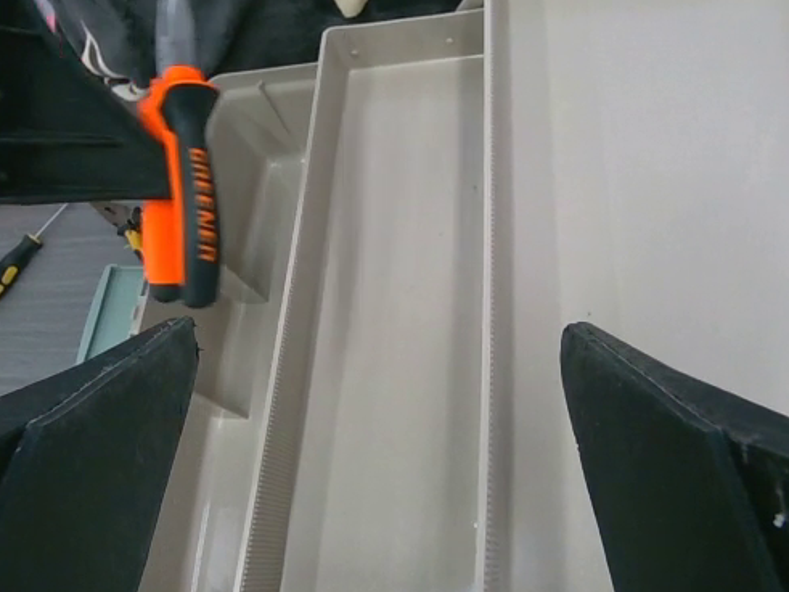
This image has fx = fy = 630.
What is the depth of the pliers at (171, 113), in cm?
25.6
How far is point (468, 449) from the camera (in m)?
0.329
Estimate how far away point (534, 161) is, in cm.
31.8
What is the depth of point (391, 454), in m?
0.339
